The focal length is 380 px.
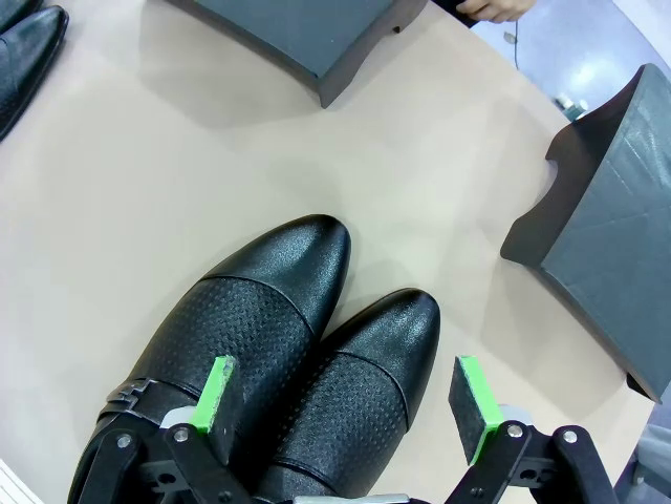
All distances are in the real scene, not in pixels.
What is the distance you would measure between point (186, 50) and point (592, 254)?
1.168 ft

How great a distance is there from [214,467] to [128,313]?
19.8 cm

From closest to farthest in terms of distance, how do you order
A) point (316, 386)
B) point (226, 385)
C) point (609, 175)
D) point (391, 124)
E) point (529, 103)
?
point (226, 385), point (316, 386), point (609, 175), point (391, 124), point (529, 103)

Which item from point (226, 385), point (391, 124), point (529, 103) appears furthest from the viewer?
point (529, 103)

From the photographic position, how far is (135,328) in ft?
0.78

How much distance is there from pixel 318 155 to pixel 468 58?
0.605ft

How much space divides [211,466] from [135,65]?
313 millimetres

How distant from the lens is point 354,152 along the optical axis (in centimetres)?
28.1

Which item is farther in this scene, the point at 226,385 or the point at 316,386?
the point at 316,386

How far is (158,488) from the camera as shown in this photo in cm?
8.3

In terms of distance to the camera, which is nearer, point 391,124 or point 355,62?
point 355,62

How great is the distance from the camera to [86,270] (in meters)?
0.23

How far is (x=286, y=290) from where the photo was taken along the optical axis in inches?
8.43

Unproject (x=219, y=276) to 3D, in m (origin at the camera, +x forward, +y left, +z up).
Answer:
(0.217, 0.071, -0.010)

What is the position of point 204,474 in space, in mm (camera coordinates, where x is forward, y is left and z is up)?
(77, 32, -51)

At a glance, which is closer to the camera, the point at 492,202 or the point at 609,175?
the point at 609,175

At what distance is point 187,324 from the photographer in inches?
7.71

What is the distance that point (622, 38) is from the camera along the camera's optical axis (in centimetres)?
140.5

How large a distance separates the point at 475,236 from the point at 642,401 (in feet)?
0.95

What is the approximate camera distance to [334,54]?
0.22m

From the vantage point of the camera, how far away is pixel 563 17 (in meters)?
1.32

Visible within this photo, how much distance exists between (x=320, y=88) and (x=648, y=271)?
285 millimetres

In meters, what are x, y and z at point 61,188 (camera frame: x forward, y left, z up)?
(0.237, 0.218, 0.055)
